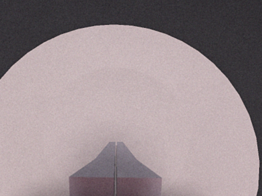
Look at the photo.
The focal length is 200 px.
From the camera, how far is the spot at column 77, row 113 in cm?
Answer:
About 18.7 cm.
Depth of the plate at column 114, row 103 from the viewer in cm?
Answer:
About 19.6 cm.
The spot at column 168, row 171 — depth in cm?
Answer:
About 17.0 cm.
Determine the distance from the spot at column 83, row 6 to the plate at column 114, row 103. (Unit: cm)
Answer:
About 16.0 cm.
How much more depth does the spot at column 78, row 98 have than the spot at column 240, row 170 in cm?
Answer:
About 3.3 cm.
what is distance of the spot at column 173, row 34 to the camera
(Unit: cm)
Answer:
About 25.5 cm.
